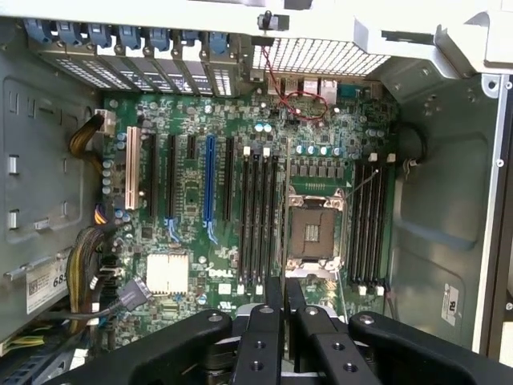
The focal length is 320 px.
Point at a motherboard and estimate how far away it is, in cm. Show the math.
Location: (230, 194)
Opposite edges: (113, 219), (391, 209)
Span in the image = sqrt((391 - 113)^2 + (219 - 209)^2) = 278 px
Actual span: about 30.8 cm
Depth = focal length * actual span / span in the image = 320 * 30.8 / 278 = 35.5 cm
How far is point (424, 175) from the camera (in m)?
0.306
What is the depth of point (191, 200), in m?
0.344
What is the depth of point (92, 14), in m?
0.183
